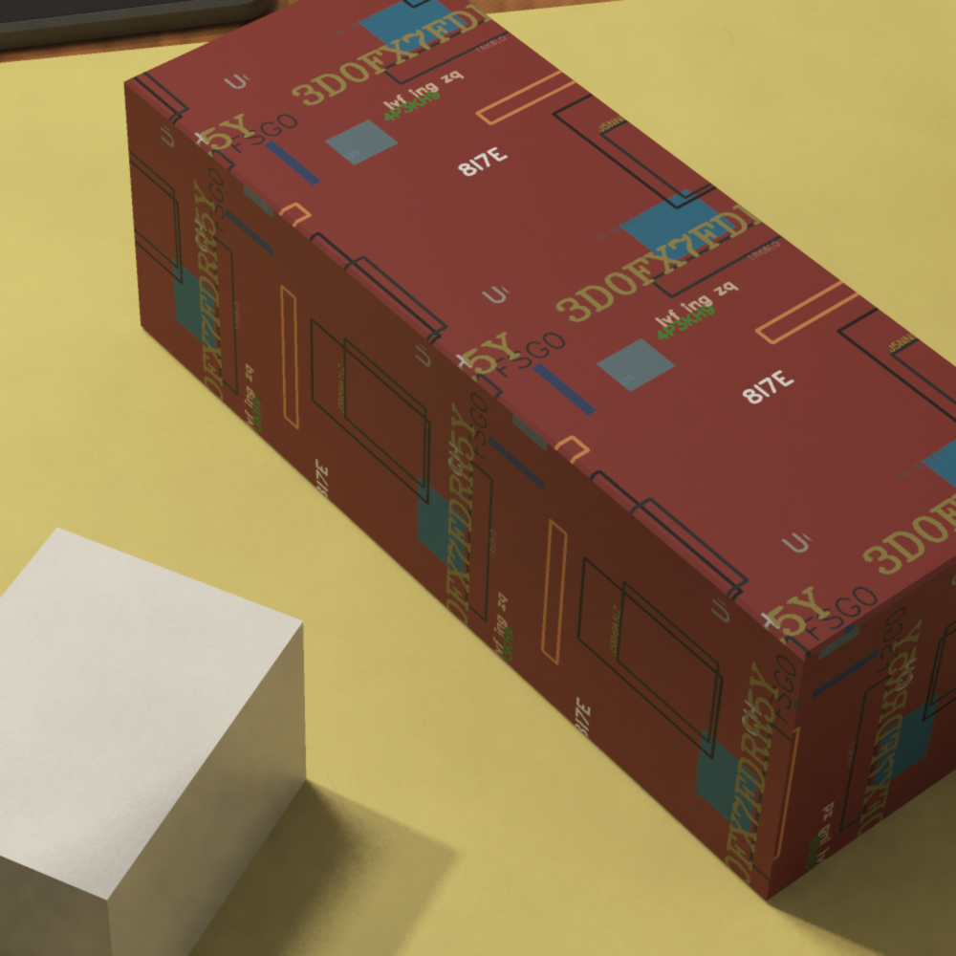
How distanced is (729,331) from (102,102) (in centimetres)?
21.6

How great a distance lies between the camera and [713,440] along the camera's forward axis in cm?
55.5

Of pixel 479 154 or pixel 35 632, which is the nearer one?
pixel 35 632

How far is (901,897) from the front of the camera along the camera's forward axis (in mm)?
570

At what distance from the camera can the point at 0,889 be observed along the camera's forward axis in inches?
20.55

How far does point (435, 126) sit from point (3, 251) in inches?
4.95

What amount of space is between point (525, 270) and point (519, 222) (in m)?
0.014

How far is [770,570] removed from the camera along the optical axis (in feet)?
1.748

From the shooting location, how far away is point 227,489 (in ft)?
2.099

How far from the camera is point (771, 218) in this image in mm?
707

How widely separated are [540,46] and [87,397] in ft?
0.533

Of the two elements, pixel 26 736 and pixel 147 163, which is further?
pixel 147 163

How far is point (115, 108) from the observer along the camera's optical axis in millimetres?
728

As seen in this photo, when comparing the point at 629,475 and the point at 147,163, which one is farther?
the point at 147,163

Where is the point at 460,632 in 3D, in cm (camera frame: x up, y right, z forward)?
(-3.1, -0.4, 61.4)

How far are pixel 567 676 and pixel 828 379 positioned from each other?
0.078 m

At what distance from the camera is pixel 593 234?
23.40 inches

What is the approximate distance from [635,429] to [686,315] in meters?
0.033

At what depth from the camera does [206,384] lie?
2.167 feet

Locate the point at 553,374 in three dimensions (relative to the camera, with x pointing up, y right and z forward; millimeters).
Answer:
(19, 14, 566)

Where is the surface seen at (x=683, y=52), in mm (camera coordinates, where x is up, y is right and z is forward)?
(105, 51, 750)
